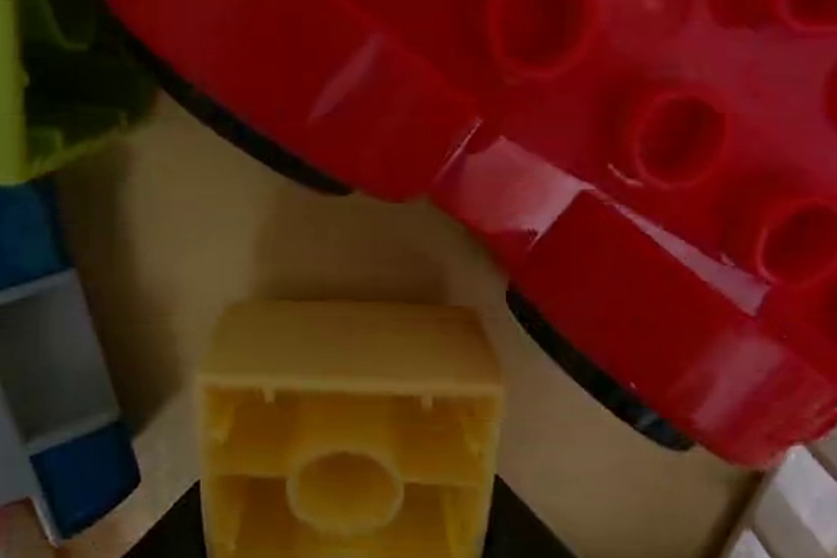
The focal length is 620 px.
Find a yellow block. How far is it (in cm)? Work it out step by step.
Location: (344, 520)
Opposite edges: (201, 472), (494, 472)
Span in pixels = 494 − 201 = 293 px
Physical span ≈ 3.2 cm
Depth = focal length × physical span / span in pixels = 620 × 3.2 / 293 = 6.8 cm
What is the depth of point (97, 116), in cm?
6.1
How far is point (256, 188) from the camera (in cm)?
8.1
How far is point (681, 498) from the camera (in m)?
0.097
